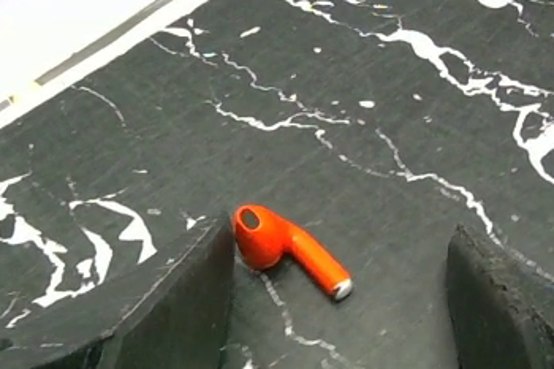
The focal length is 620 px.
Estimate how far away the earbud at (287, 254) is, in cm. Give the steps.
True size ~ 3.2 cm
Edges: (234, 224), (351, 291)
Apparent size = sqrt((351 - 234)**2 + (291 - 224)**2) = 135 px
Distance from the camera = focal length * true size / apparent size = 620 * 3.2 / 135 = 14.7 cm
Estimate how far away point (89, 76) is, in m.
0.207
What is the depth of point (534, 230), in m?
0.156
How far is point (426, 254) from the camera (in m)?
0.154
